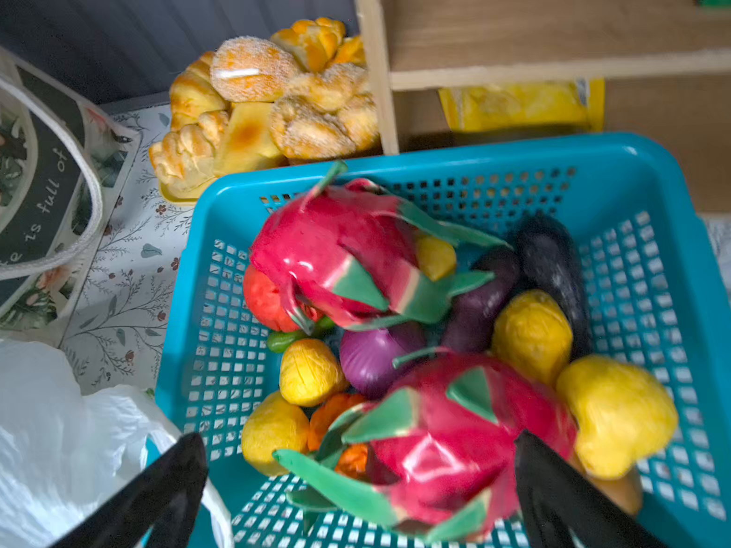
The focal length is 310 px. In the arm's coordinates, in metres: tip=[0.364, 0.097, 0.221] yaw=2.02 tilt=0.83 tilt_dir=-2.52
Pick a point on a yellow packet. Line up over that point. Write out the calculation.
Yellow packet: at (521, 103)
Spot straight below the gripper: (389, 424)
Gap right in the picture ≈ 0.132 m
Gap up in the picture ≈ 0.260 m
Picture right, in the arm's axes = (cos(yaw), sin(yaw)) = (cos(2.02), sin(2.02)) = (-0.434, 0.901)
Picture up, in the arm's axes = (-sin(yaw), cos(yaw)) = (-0.901, -0.434)
Move = gap right × picture right + gap up × picture up = 0.132 × (-0.434, 0.901) + 0.260 × (-0.901, -0.434) = (-0.292, 0.006) m
Goal = tip + move = (0.364, 0.097) + (-0.292, 0.006) = (0.072, 0.103) m
Distance to move = √((-0.292)² + 0.006²) = 0.292 m
Lined up before the move (within 0.02 m)? 0.292 ≥ 0.02, so no
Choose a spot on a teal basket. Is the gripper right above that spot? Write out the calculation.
Teal basket: at (706, 339)
Spot straight below the gripper: (389, 424)
Gap right in the picture ≈ 0.178 m
Gap up in the picture ≈ 0.040 m
Picture right, in the arm's axes = (cos(yaw), sin(yaw)) = (cos(2.02), sin(2.02)) = (-0.434, 0.901)
Picture up, in the arm's axes = (-sin(yaw), cos(yaw)) = (-0.901, -0.434)
Move = gap right × picture right + gap up × picture up = 0.178 × (-0.434, 0.901) + 0.040 × (-0.901, -0.434) = (-0.113, 0.143) m
Goal = tip + move = (0.364, 0.097) + (-0.113, 0.143) = (0.251, 0.240) m
Distance to move = √((-0.113)² + 0.143²) = 0.182 m
Lined up (within 0.02 m)? 0.182 ≥ 0.02, so no
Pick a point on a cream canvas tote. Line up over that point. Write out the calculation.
Cream canvas tote: at (3, 169)
Spot straight below the gripper: (389, 424)
Gap right in the picture ≈ -0.321 m
Gap up in the picture ≈ 0.188 m
Picture right, in the arm's axes = (cos(yaw), sin(yaw)) = (cos(2.02), sin(2.02)) = (-0.434, 0.901)
Picture up, in the arm's axes = (-sin(yaw), cos(yaw)) = (-0.901, -0.434)
Move = gap right × picture right + gap up × picture up = -0.321 × (-0.434, 0.901) + 0.188 × (-0.901, -0.434) = (-0.030, -0.371) m
Goal = tip + move = (0.364, 0.097) + (-0.030, -0.371) = (0.334, -0.274) m
Distance to move = √((-0.030)² + (-0.371)²) = 0.372 m
Lined up before the move (within 0.02 m)? 0.372 ≥ 0.02, so no
